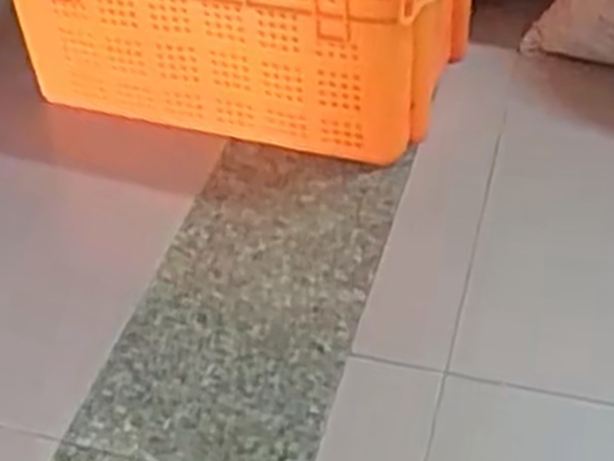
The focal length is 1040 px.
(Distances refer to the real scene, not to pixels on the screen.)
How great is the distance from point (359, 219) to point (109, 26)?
41.6 cm

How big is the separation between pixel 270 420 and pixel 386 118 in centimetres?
44.2

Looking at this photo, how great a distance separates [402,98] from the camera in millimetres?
1298

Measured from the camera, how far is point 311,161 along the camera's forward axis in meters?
1.400

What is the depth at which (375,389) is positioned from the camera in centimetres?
116.8

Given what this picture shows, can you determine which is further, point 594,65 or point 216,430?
point 594,65

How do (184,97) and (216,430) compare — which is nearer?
(216,430)

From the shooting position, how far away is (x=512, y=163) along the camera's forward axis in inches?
66.40

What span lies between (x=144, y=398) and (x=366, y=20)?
50.3cm

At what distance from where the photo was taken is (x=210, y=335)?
1.163m

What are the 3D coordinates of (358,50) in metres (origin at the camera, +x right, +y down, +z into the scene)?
(0.063, -0.221, 1.267)

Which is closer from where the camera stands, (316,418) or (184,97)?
(316,418)

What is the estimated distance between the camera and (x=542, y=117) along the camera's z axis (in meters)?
1.621

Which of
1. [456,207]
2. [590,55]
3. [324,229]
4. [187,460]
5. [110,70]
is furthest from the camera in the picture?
[456,207]

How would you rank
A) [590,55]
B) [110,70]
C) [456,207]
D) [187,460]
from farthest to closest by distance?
[456,207]
[590,55]
[110,70]
[187,460]

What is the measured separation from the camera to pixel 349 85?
1316 mm

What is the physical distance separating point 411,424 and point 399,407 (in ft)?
0.070

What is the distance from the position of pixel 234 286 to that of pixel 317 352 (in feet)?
0.475

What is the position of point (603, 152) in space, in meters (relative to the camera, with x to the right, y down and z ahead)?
(0.451, -0.119, 1.590)

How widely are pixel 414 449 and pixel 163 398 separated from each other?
0.929ft

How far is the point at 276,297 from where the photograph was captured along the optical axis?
1214 millimetres

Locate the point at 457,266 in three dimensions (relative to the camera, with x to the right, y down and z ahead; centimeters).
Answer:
(26.3, 6.2, 184.2)

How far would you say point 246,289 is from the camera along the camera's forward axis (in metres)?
1.229
